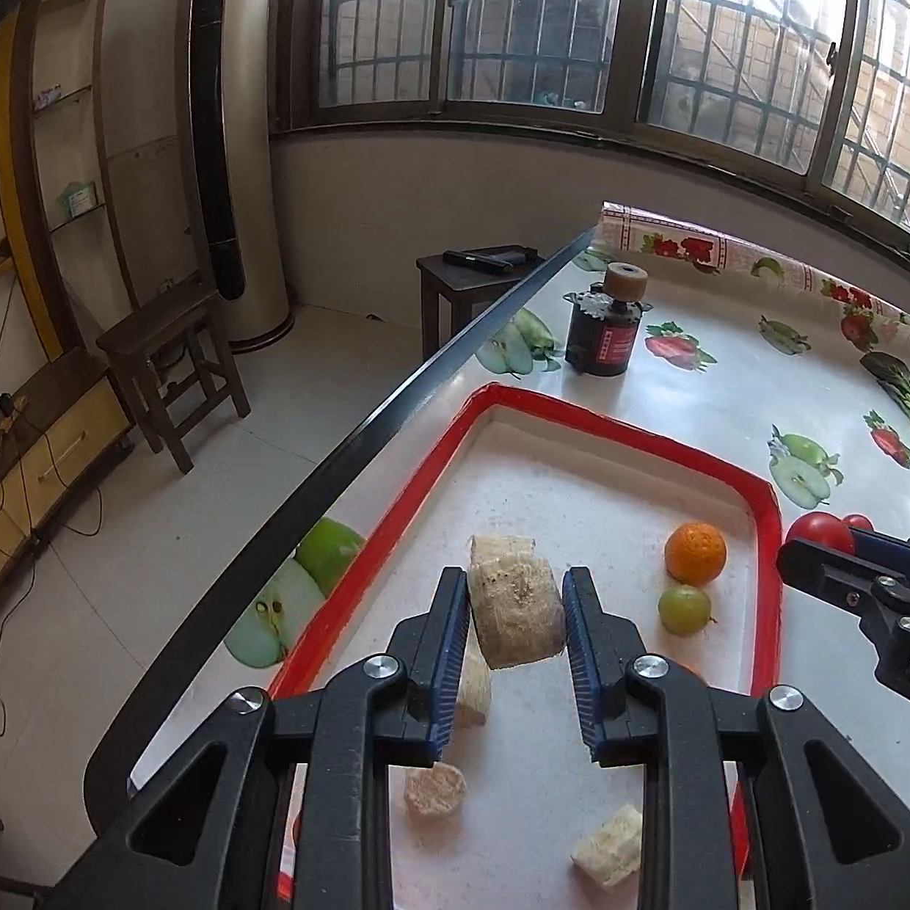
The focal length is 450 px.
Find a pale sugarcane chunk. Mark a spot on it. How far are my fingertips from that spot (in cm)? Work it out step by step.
Where the fingertips would meet: at (513, 582), depth ≈ 13.1 cm
Pale sugarcane chunk: at (519, 607), depth ≈ 10.9 cm
Forward = object depth - fingertip depth = 10.9 - 13.1 = -2.2 cm
Right of the fingertips ≈ 0.1 cm
Down from the fingertips ≈ 0.1 cm
Distance = √(forward² + right² + down²) = √((-2.2)² + 0.1² + 0.1²) = 2.2 cm
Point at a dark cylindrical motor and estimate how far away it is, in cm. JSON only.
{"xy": [605, 323], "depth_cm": 34.0}
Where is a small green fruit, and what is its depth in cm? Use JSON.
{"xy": [684, 610], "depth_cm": 20.5}
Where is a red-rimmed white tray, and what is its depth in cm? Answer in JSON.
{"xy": [622, 432], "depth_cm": 28.4}
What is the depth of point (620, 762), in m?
0.066
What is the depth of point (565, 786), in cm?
16.0
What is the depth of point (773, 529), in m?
0.244
